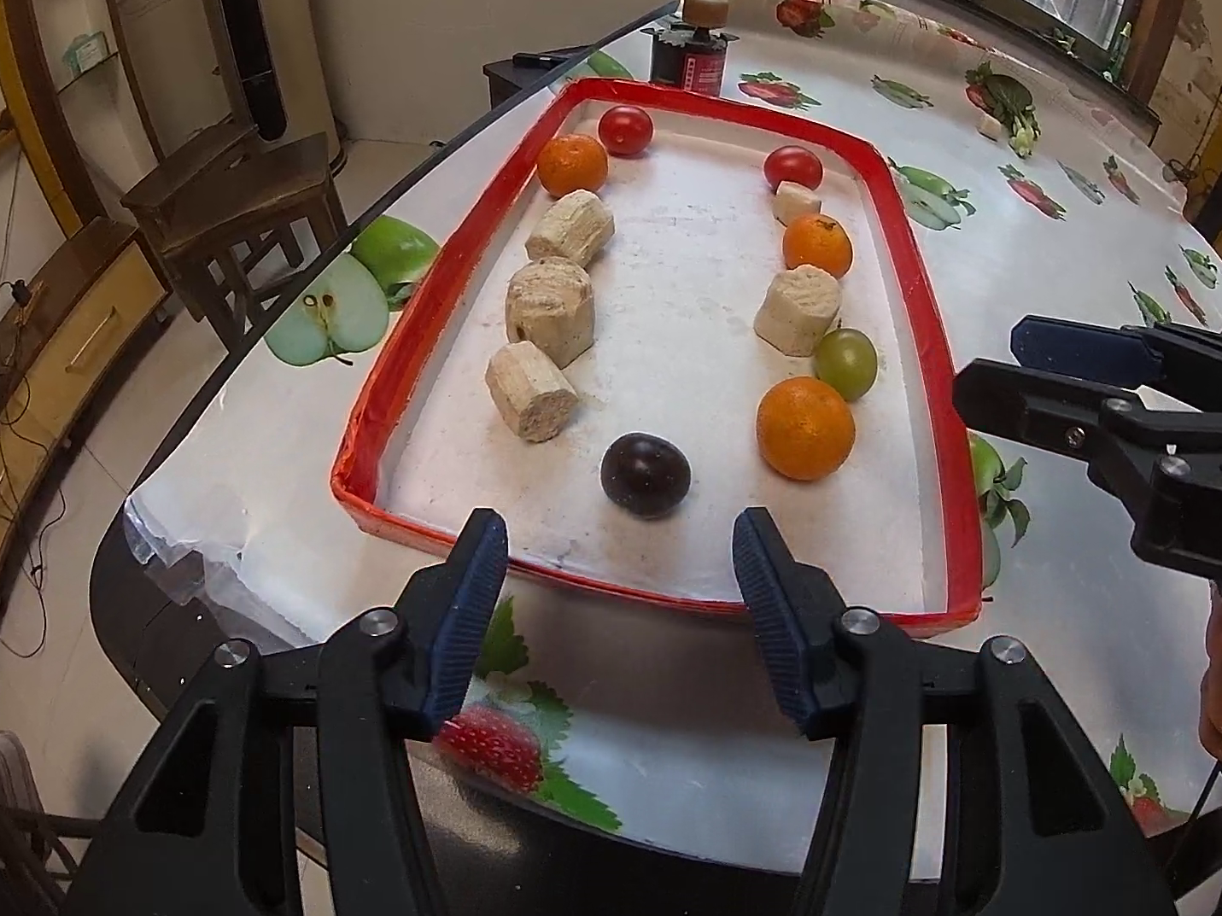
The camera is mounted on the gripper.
Horizontal move in the image needed to bring the dark plum to the red tray located at (926, 301): right.
the on-screen vertical direction for getting the red tray located at (926, 301) to the dark plum is down
